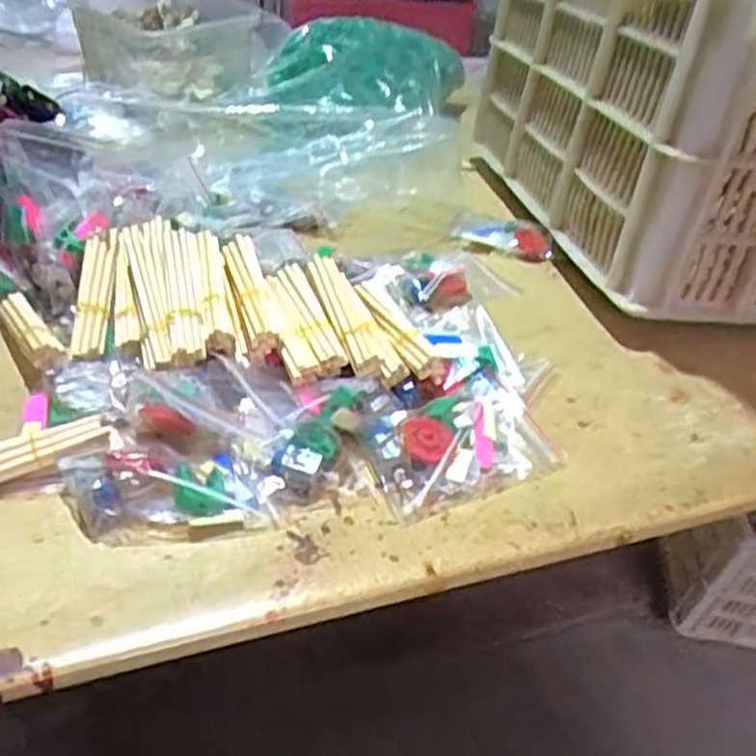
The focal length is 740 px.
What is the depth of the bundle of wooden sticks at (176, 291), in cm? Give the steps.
Edges: (163, 218), (189, 365)
Physical span ≈ 9.9 cm
Apparent span = √((189 − 163)² + (365 − 218)²) = 149 px
Distance from the camera = focal length × physical span ÷ apparent span = 740 × 9.9 ÷ 149 = 49.2 cm
